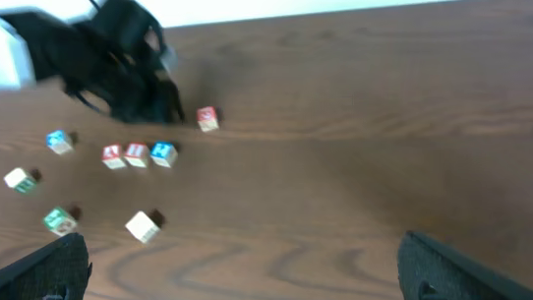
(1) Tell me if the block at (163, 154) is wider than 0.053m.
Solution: No
